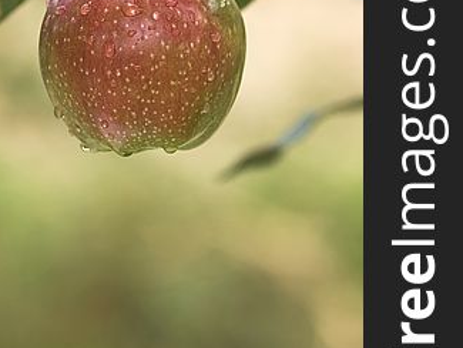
(1) How far does the red apple at (141, 59) lie from the point of view of this shot? I need it in m. Round it. Tell me briefly.
Solution: Along the camera's viewing axis, the red apple at (141, 59) is 0.76 m out.
